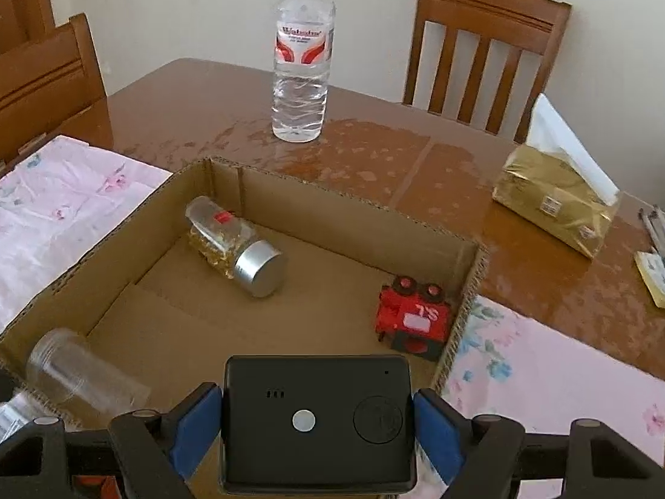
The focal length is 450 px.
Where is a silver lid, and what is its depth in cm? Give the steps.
Location: (261, 268)
Endpoints: (244, 286), (278, 251)
Apparent size = √((278 − 244)² + (286 − 251)²) = 49 px
Physical size ≈ 3.5 cm
Distance = focal length × physical size / apparent size = 450 × 3.5 / 49 = 32.1 cm
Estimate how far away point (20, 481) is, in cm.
5.8
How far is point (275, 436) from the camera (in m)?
0.124
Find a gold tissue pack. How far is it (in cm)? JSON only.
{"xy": [554, 204], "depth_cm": 41.3}
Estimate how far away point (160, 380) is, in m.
0.296
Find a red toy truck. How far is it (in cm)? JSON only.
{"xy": [412, 320], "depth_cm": 30.3}
